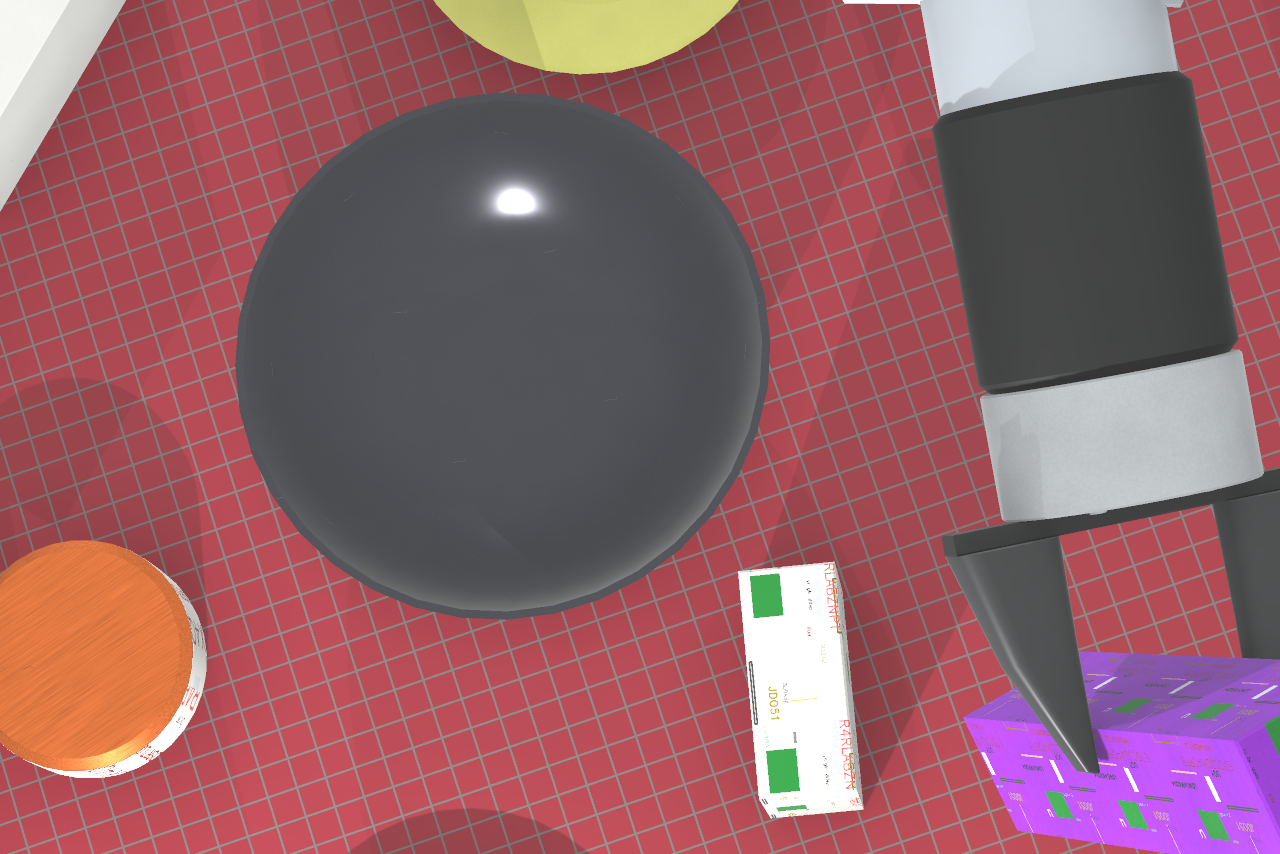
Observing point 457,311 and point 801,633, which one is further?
point 457,311

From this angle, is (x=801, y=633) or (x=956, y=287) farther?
(x=956, y=287)

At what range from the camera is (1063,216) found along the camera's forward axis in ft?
3.55

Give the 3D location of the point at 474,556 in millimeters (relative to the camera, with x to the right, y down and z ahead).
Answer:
(-61, 47, 1456)

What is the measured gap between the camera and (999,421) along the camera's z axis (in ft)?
3.63

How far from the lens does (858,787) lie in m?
1.40

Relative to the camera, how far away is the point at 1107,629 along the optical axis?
1450 mm

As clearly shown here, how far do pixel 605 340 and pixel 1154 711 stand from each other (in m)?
0.43

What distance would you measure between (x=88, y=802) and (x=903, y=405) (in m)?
0.34

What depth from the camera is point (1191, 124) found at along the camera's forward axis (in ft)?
3.61

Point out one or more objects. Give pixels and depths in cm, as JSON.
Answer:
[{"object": "can", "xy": [95, 659], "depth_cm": 144.5}, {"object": "bowl", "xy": [502, 356], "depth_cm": 148.5}]

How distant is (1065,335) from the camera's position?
1.08m

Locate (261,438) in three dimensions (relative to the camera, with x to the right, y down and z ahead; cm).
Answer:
(-13.7, 0.4, 143.4)

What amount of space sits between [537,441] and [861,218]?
0.483ft

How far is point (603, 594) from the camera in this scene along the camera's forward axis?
1.41 metres

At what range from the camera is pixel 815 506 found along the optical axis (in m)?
1.47

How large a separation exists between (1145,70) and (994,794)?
0.42 m
